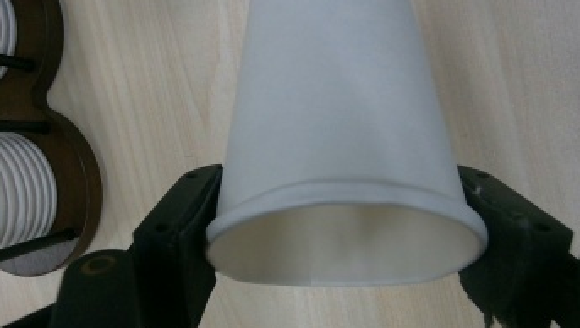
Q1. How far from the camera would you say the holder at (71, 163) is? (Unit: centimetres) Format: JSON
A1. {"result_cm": 21.7}

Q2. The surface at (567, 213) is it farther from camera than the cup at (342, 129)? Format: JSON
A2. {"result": true}

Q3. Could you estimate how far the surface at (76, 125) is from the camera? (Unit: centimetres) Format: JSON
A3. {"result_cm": 22.8}

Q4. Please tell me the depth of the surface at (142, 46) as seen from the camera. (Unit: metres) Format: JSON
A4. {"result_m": 0.212}

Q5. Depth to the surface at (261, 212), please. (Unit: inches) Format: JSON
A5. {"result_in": 2.4}

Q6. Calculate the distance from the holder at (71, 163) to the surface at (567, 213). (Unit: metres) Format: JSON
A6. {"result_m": 0.259}

